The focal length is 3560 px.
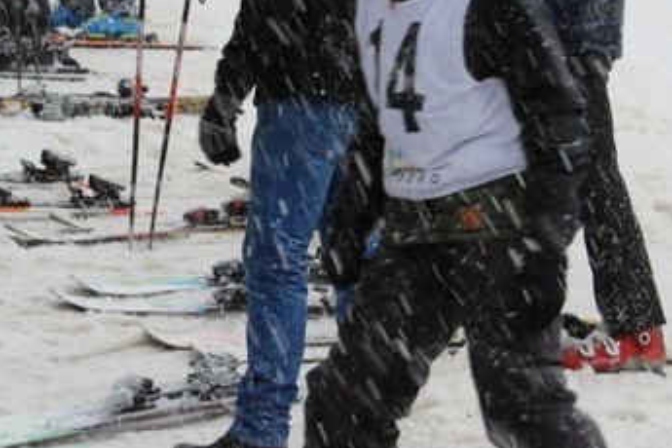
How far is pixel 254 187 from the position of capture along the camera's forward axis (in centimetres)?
994

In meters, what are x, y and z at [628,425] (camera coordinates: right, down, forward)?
(0.90, 0.62, 11.06)

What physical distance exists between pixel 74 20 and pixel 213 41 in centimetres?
110

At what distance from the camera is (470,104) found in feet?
24.9

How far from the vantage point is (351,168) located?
320 inches

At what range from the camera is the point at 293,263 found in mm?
9968

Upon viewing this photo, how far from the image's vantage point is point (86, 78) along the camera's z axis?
2220 centimetres

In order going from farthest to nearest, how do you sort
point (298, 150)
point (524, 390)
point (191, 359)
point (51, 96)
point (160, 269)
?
point (51, 96) → point (160, 269) → point (191, 359) → point (298, 150) → point (524, 390)

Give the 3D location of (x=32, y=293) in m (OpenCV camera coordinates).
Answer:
(-1.20, 0.27, 14.04)

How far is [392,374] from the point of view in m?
7.54

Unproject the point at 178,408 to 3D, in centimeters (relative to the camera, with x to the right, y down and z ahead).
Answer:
(-50, 58, 1122)

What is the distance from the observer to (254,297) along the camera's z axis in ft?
32.9

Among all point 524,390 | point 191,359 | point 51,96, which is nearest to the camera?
point 524,390

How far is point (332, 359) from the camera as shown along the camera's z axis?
774 centimetres

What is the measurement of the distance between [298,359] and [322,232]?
92 centimetres

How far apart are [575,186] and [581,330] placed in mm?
5199

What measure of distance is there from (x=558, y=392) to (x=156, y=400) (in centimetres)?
406

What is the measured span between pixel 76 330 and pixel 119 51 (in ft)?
37.7

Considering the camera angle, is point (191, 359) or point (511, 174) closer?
point (511, 174)

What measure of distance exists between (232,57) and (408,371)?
250 centimetres

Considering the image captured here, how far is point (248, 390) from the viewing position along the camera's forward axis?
996 cm

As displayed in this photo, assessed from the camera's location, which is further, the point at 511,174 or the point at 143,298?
the point at 143,298
